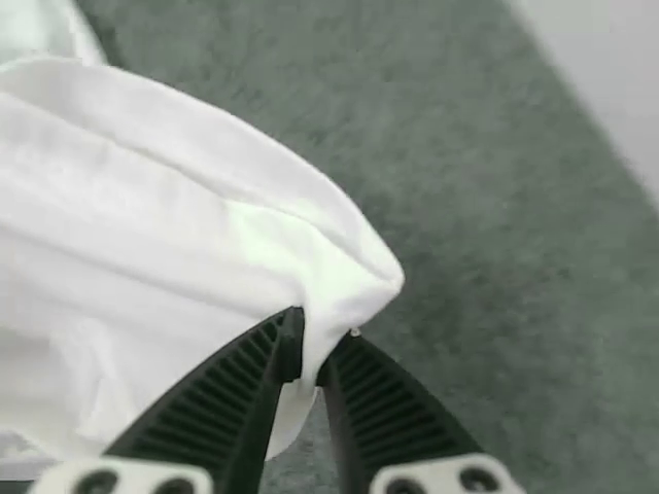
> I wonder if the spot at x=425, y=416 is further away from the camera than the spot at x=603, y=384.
no
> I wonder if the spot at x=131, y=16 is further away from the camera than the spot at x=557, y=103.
no
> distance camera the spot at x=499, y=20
The camera is 31.0 cm from the spot at x=499, y=20.
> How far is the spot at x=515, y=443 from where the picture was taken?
Maybe 29.6 cm.
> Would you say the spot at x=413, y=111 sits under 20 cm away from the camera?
no
